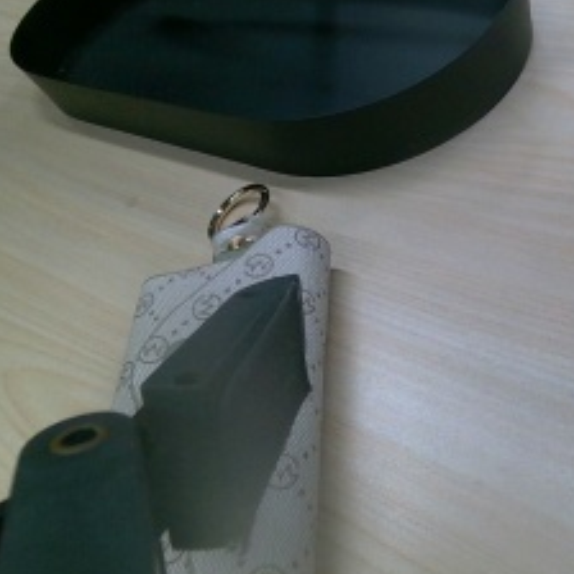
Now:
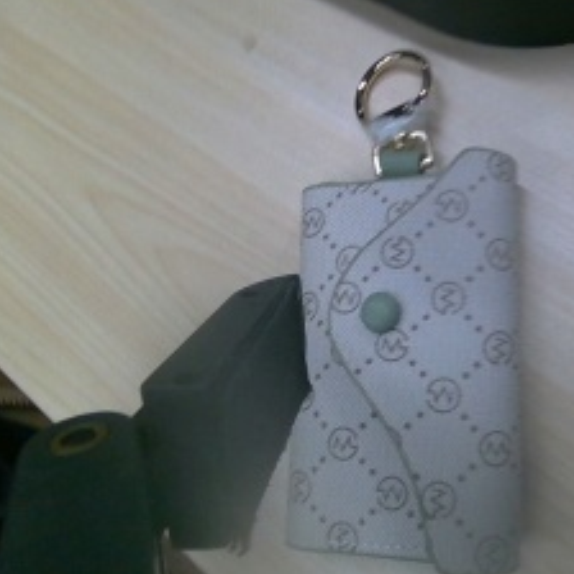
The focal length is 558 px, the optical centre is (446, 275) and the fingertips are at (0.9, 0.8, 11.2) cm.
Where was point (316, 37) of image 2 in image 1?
[187, 189]
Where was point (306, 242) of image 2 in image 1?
[135, 321]
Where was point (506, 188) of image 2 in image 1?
[312, 254]
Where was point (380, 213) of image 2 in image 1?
[201, 286]
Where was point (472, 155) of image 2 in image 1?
[281, 229]
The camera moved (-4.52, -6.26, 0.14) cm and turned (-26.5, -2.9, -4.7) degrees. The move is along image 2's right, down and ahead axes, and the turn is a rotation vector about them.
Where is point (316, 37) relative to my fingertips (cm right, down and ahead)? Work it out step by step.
In image 1: (187, 189)
Lens distortion: small
With the camera's turn undone = (187, 189) rotated by (26.5, 2.9, 4.7) degrees = (190, -139)
Disparity in y = -139 - 37 = -176 px
Pixels from centre = -139 - 275 = -414 px
Depth = (focal length × move down - pixels from centre × move ahead) / disparity = (558 × (-6.26) - (-414) × 0.14) / (-176) = (-3493.08 - (-57.96)) / (-176) = -3435.12 / (-176) = 19.5 cm
Right of the camera = (x - centre x) × depth / focal length = (316 - 446) × 19.5 / 558 = -4.5 cm
Down from the camera = (y - centre y) × depth / focal length = (37 - 275) × 19.5 / 558 = -8.3 cm
Offset = (right, down, depth) - fingertips = (-4.5, -8.3, 19.5) - (0.9, 0.8, 11.2) = (-5.4, -9.1, 8.3) cm
Would the fingertips close on that exact spot? no
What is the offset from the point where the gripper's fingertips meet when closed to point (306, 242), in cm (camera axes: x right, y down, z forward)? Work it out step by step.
In image 1: (135, 321)
Lens distortion: small
With the camera's turn undone = (135, 321) rotated by (26.5, 2.9, 4.7) degrees = (156, 27)
Disparity in y = 27 - 242 = -215 px
Pixels from centre = 27 - 275 = -248 px
Depth = (focal length × move down - pixels from centre × move ahead) / disparity = (558 × (-6.26) - (-248) × 0.14) / (-215) = (-3493.08 - (-34.72)) / (-215) = -3458.36 / (-215) = 16.1 cm
Right of the camera = (x - centre x) × depth / focal length = (306 - 446) × 16.1 / 558 = -4.0 cm
Down from the camera = (y - centre y) × depth / focal length = (242 - 275) × 16.1 / 558 = -1.0 cm
Offset = (right, down, depth) - fingertips = (-4.0, -1.0, 16.1) - (0.9, 0.8, 11.2) = (-4.9, -1.8, 4.9) cm
Would the fingertips close on that exact spot? no
